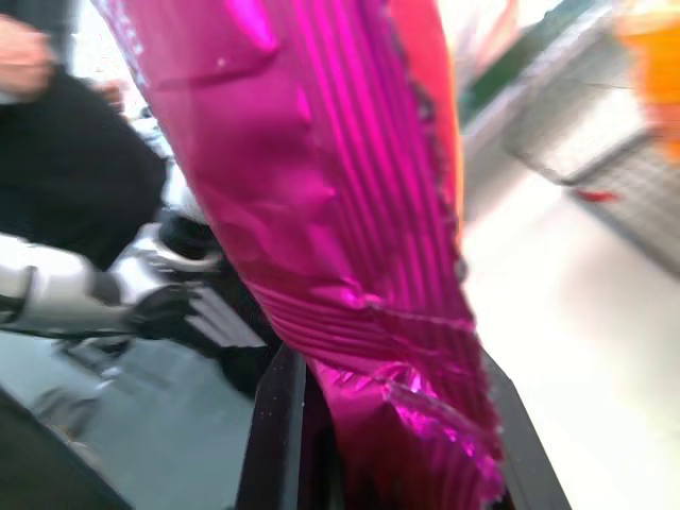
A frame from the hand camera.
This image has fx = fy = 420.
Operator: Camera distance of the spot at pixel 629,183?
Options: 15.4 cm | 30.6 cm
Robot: 30.6 cm
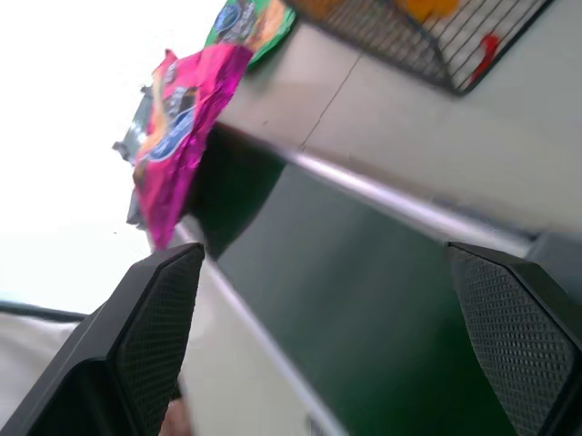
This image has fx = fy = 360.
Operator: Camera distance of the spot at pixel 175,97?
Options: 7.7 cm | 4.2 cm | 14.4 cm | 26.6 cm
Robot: 26.6 cm
